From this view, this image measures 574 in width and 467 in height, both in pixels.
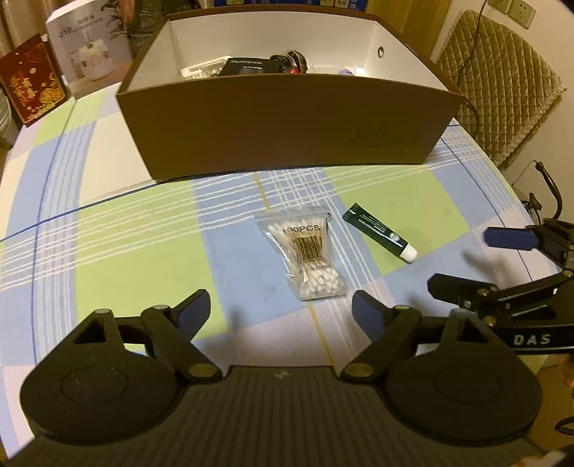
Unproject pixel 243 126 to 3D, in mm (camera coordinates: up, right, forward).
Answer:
(91, -34, 225)

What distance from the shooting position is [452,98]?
21.0 cm

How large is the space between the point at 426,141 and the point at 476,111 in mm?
631

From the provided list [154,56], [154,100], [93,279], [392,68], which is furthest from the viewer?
[392,68]

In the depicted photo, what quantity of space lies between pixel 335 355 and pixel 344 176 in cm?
18.8

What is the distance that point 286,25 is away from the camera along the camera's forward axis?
1.076ft

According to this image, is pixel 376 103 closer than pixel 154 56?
Yes

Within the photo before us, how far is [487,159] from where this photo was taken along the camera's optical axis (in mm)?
339

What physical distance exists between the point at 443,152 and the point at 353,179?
0.566ft

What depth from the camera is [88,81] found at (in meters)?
0.329

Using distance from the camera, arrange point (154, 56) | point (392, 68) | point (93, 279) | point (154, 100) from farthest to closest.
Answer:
point (392, 68) > point (154, 56) > point (93, 279) > point (154, 100)

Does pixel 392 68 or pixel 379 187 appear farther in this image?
pixel 392 68

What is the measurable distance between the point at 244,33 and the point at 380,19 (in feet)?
0.731

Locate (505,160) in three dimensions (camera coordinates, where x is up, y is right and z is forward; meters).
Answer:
(0.212, 0.696, 0.596)

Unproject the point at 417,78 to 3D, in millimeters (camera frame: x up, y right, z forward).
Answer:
(196, 177, 277)

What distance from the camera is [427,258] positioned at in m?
0.244

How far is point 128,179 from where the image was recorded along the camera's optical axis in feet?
0.881

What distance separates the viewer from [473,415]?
36 mm

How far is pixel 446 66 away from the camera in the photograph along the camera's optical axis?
0.654 m

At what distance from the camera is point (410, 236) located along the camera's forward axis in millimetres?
257

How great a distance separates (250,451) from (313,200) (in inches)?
9.76

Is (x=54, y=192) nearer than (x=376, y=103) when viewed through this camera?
No

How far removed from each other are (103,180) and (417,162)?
0.390 metres
